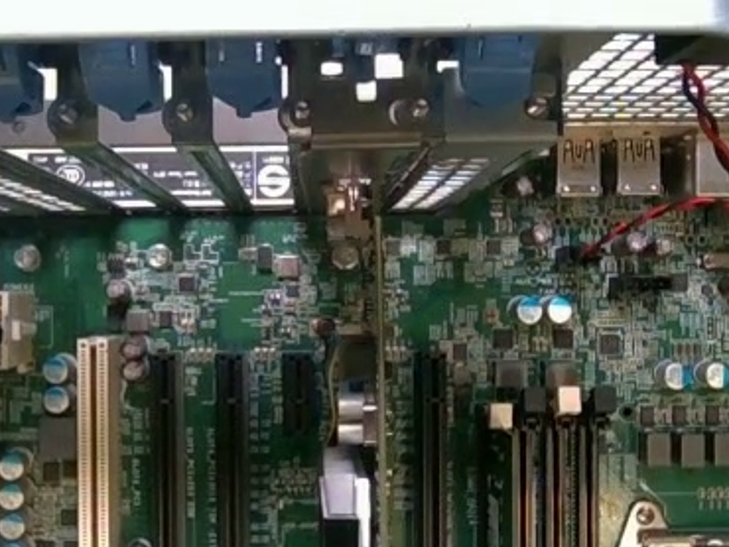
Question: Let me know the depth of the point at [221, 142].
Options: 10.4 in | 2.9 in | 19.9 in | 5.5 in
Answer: 5.5 in

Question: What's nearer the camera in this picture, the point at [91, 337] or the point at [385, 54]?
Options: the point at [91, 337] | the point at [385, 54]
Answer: the point at [385, 54]

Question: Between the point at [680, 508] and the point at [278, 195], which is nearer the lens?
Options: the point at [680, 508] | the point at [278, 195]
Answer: the point at [278, 195]

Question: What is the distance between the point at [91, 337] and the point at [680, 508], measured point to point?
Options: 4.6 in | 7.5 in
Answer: 7.5 in

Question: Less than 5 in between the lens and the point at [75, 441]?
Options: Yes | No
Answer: No

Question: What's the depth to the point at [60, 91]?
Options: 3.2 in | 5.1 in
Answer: 5.1 in

